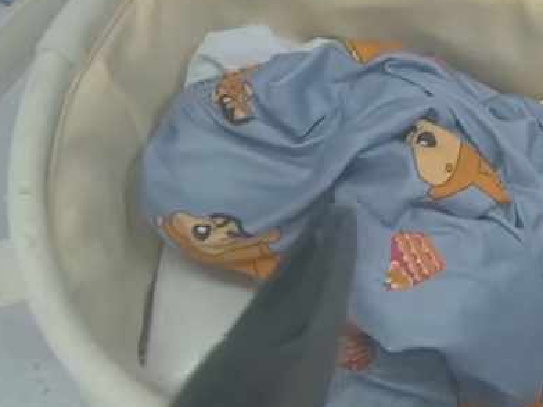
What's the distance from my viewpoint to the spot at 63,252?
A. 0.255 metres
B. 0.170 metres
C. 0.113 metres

A.

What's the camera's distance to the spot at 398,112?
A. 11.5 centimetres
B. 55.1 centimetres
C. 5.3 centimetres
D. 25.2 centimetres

D.

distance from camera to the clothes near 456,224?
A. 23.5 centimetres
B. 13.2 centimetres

A.

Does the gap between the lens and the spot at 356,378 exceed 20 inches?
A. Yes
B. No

B.

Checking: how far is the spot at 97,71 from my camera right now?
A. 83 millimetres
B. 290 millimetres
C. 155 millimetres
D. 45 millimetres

B.

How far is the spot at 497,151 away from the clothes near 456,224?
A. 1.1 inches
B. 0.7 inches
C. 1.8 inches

C.

